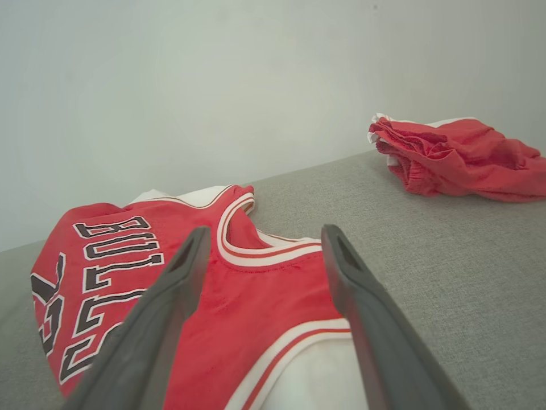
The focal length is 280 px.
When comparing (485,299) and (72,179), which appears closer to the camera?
(485,299)

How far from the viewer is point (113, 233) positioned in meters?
0.266

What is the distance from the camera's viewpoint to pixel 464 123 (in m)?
0.349

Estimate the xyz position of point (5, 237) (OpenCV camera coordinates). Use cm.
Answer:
(-66.8, 8.1, 67.0)

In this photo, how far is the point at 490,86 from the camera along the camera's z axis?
0.564 meters

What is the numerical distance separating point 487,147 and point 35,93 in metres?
0.742

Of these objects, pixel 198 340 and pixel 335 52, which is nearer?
pixel 198 340

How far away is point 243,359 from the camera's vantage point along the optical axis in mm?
159

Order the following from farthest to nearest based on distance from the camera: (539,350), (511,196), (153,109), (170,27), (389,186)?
1. (153,109)
2. (170,27)
3. (389,186)
4. (511,196)
5. (539,350)

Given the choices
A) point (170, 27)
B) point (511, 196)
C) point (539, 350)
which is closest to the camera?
point (539, 350)

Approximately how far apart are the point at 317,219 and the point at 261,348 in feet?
0.552

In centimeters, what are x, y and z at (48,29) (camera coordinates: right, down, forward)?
(-40.3, -31.5, 50.1)

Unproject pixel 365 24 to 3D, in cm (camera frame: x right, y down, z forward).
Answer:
(16.8, -32.6, 51.5)

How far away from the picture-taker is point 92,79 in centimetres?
53.8

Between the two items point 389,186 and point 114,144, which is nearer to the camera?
point 389,186

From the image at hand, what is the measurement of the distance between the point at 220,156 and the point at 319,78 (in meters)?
0.253

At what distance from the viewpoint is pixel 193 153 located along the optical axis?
1.981ft

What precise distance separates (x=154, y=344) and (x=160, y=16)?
59.4 cm

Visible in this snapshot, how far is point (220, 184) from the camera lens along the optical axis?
0.634m

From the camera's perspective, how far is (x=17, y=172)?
1.982 feet

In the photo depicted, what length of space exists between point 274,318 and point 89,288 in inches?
5.86

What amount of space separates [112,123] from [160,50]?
0.174 m

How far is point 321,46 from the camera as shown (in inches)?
20.83
